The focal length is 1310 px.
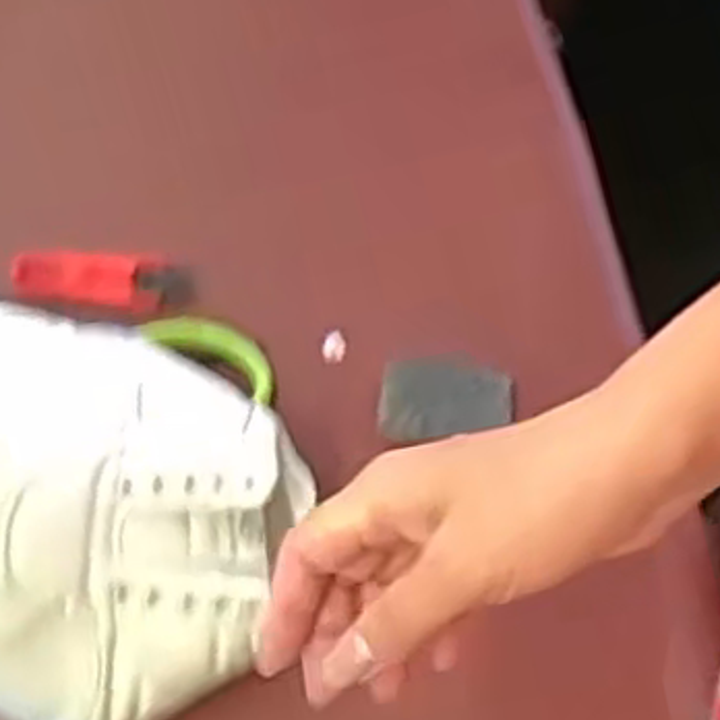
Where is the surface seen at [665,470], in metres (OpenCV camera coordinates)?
(0.095, 0.035, 0.408)

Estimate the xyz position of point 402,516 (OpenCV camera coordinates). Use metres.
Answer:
(0.014, 0.052, 0.433)

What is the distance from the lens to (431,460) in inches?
17.20

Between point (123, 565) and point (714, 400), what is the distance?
0.270m

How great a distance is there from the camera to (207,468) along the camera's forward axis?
0.579 m

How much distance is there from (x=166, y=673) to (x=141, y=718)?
0.085 ft

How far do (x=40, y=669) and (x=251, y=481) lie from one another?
0.401 feet

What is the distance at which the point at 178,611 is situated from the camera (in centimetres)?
56.5

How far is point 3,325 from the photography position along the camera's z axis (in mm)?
617

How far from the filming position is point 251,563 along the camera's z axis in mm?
587

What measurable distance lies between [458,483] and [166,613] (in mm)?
194

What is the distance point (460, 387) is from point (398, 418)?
0.119ft

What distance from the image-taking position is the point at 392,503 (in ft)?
1.421

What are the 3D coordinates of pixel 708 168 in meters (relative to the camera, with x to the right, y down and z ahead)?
(0.398, -0.218, 1.512)

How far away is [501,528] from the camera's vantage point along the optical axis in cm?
40.9

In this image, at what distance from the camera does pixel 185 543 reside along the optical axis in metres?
0.566

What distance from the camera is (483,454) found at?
16.97 inches
